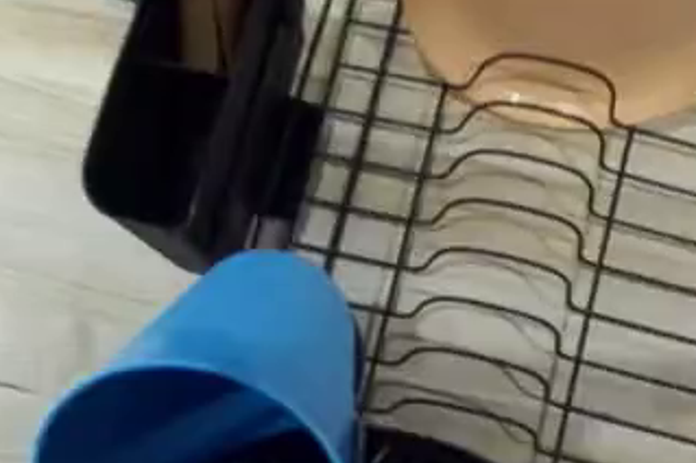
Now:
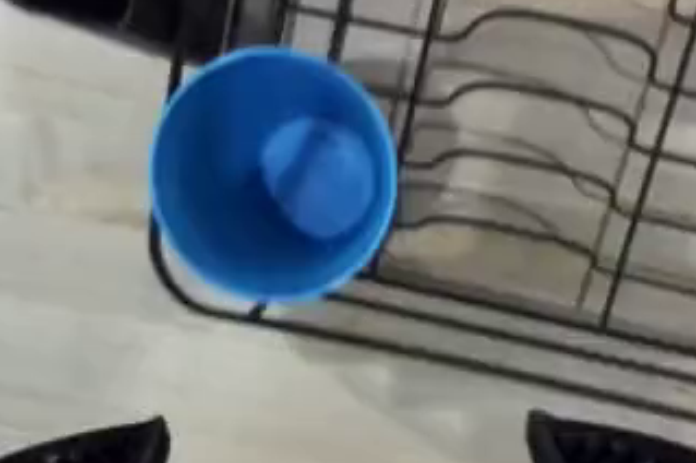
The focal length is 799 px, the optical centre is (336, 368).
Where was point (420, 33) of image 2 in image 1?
[392, 265]
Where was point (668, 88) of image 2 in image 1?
[583, 310]
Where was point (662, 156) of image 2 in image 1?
[583, 362]
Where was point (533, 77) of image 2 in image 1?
[479, 301]
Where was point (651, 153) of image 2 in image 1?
[574, 360]
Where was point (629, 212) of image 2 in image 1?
[561, 405]
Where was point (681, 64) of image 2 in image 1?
[591, 293]
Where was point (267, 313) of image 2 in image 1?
out of view
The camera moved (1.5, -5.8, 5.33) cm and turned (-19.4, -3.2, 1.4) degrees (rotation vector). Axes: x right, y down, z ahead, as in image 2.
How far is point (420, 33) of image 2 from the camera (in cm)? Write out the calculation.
In image 1: (392, 265)
Lens distortion: small
Without the rotation = (392, 265) rotated by (19.4, 3.2, -1.4) degrees = (440, -38)
Disparity in y = -38 - 33 = -71 px
Pixels from centre = -38 - 368 = -406 px
Depth = (focal length * move down - pixels from centre * move ahead) / disparity = (799 * (-5.8) - (-406) * 5.33) / (-71) = (-4634.2 - (-2163.98)) / (-71) = -2470.22 / (-71) = 34.8 cm
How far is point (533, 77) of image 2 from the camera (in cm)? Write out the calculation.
In image 1: (479, 301)
Lens distortion: small
Without the rotation = (479, 301) rotated by (19.4, 3.2, -1.4) degrees = (536, 2)
Disparity in y = 2 - 77 = -75 px
Pixels from centre = 2 - 368 = -366 px
Depth = (focal length * move down - pixels from centre * move ahead) / disparity = (799 * (-5.8) - (-366) * 5.33) / (-75) = (-4634.2 - (-1950.78)) / (-75) = -2683.42 / (-75) = 35.8 cm
